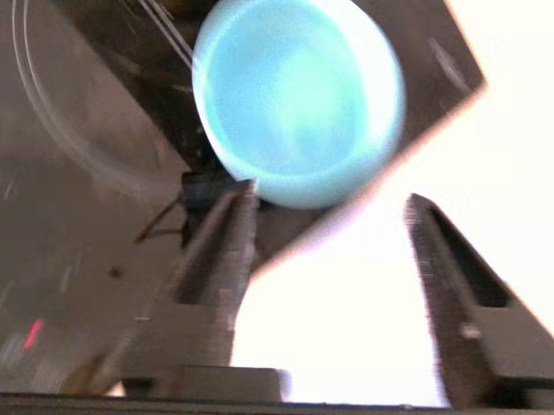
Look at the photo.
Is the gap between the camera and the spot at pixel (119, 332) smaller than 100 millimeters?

Nope.

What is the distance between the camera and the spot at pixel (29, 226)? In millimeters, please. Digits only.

264

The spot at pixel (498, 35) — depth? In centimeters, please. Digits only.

29.2

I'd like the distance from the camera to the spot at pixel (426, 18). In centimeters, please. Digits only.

28.0

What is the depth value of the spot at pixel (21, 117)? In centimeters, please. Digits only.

25.7

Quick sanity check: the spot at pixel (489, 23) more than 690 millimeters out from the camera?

Nope.

